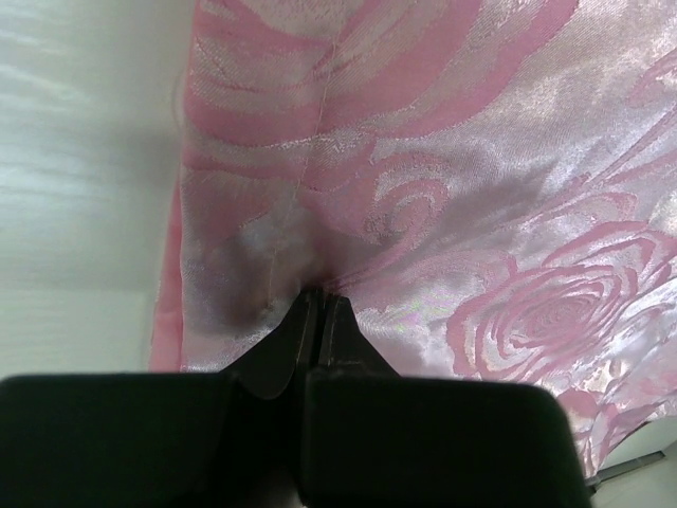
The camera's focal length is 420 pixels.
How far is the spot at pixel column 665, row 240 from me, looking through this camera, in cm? 19.3 cm
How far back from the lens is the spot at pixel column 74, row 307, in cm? 11.8 cm
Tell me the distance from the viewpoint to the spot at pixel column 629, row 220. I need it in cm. 17.5 cm
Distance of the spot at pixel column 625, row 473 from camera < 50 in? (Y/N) Y
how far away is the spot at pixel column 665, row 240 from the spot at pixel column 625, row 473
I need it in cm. 67.9 cm
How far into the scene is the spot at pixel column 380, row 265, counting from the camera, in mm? 140 mm
